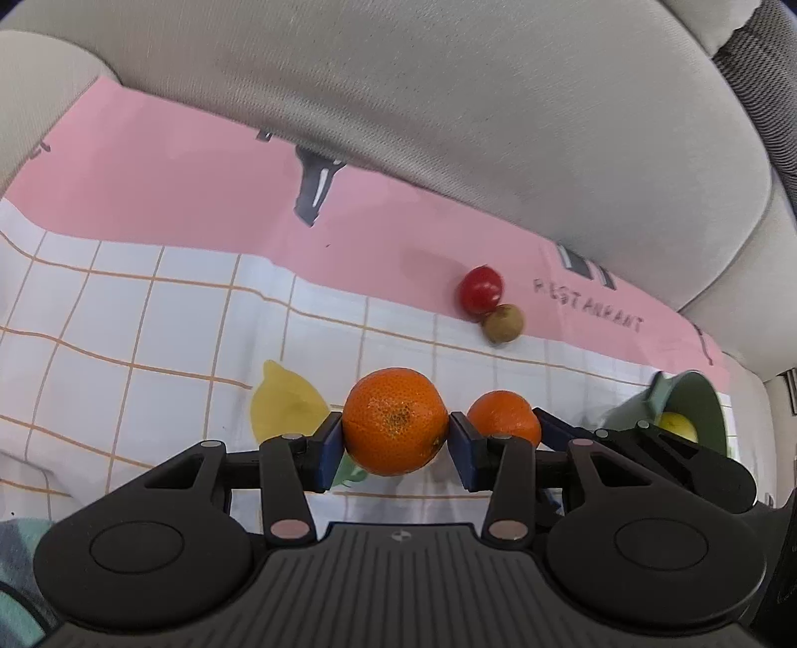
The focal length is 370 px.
I'm about to grab the small brown fruit at x=504, y=322. How wide is it (cm)? The small brown fruit at x=504, y=322: about 3.0 cm.
Give me the range from the camera to the small brown fruit at x=504, y=322. [cm] Close to 24.6 cm.
What width must the gripper clear to close on the small red fruit at x=479, y=289 (cm)? Roughly 2.9 cm.
